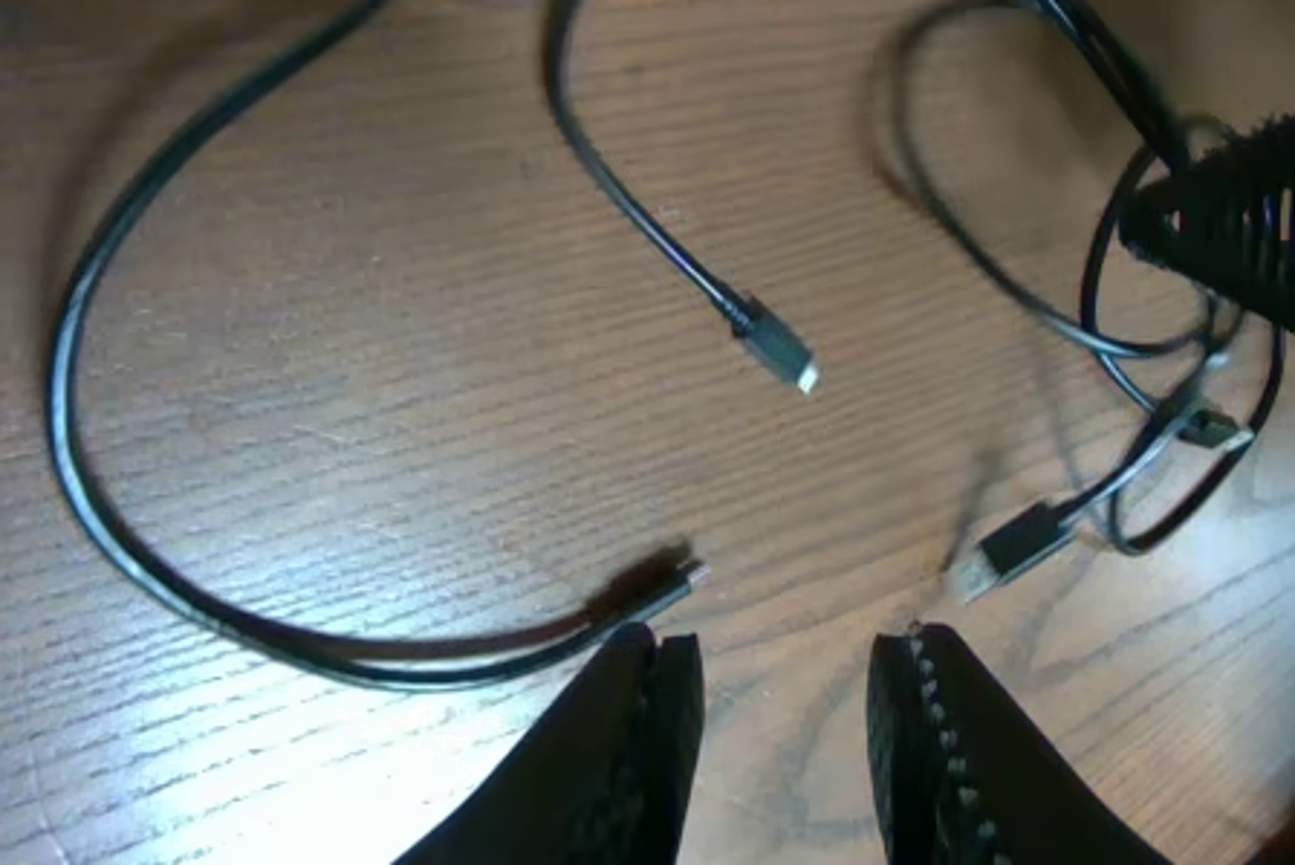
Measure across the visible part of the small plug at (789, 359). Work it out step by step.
Actual size ≈ 2.6 cm
Opposite edges: (749, 318), (814, 384)
Size in pixels = √((814 − 749)² + (384 − 318)²) = 93 px
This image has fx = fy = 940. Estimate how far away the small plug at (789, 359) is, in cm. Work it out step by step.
Depth = focal length × actual size ÷ size in pixels = 940 × 2.6 ÷ 93 = 26.3 cm
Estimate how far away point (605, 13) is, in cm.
22.6
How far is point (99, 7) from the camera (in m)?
0.172
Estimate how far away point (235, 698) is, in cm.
18.9
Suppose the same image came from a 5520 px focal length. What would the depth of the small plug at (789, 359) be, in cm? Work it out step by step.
Depth = focal length × actual size ÷ size in pixels = 5520 × 2.6 ÷ 93 = 154.3 cm
